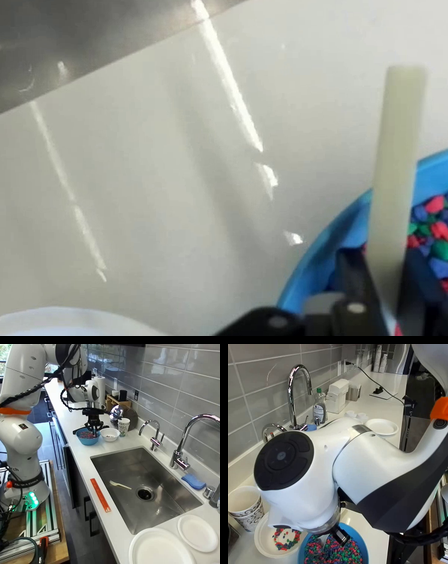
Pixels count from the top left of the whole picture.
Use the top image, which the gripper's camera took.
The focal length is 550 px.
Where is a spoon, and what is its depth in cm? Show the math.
Pixel: (398, 138)
Endpoints: (372, 185), (413, 190)
Apparent span = √((413 − 372)² + (190 − 185)²) = 41 px
Physical span ≈ 1.1 cm
Depth = focal length × physical span / apparent span = 550 × 1.1 / 41 = 14.8 cm
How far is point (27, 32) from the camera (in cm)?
41.7
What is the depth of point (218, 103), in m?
0.238
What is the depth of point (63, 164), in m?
0.244
